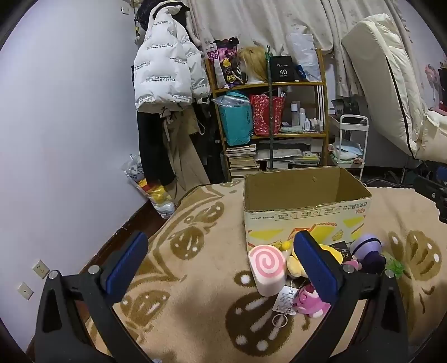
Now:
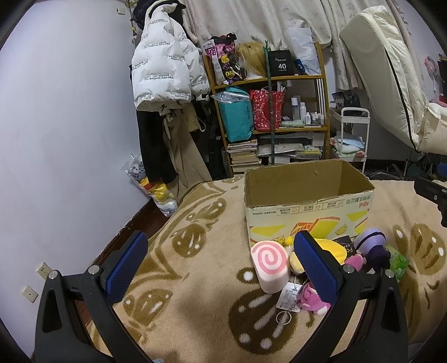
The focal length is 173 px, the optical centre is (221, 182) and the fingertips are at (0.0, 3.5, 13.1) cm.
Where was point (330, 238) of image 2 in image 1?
[327, 244]
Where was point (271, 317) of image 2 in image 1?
[268, 319]
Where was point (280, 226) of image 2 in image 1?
[278, 231]
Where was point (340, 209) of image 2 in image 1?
[337, 215]
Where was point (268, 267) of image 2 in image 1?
[266, 271]
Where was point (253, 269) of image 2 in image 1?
[250, 273]
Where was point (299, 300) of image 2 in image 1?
[295, 304]
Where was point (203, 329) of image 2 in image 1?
[200, 330]
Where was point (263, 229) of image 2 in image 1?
[261, 233]
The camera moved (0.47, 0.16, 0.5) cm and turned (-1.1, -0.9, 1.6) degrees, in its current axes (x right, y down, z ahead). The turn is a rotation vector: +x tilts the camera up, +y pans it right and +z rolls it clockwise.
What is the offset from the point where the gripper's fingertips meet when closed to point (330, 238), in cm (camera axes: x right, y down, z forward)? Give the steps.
Match in image 1: (327, 244)
Lens distortion: too large to triangulate
Depth by eye ≈ 26.6 cm
Right of the camera ≈ 20.8 cm
Down from the camera ≈ 10.8 cm
Offset = (right, down, depth) - fingertips = (20.8, 10.8, 26.6) - (0.0, 3.5, 13.1) = (20.8, 7.3, 13.5) cm
If I closed now, would that point be between the fingertips? no
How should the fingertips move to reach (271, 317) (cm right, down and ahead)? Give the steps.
Match in image 1: (268, 319)
Lens distortion: too large to triangulate
Depth by eye ≈ 19.4 cm
Right of the camera ≈ 7.7 cm
Down from the camera ≈ 20.6 cm
Offset = (right, down, depth) - fingertips = (7.7, 20.6, 19.4) - (0.0, 3.5, 13.1) = (7.7, 17.1, 6.3) cm
If I closed now, would that point be between the fingertips? no
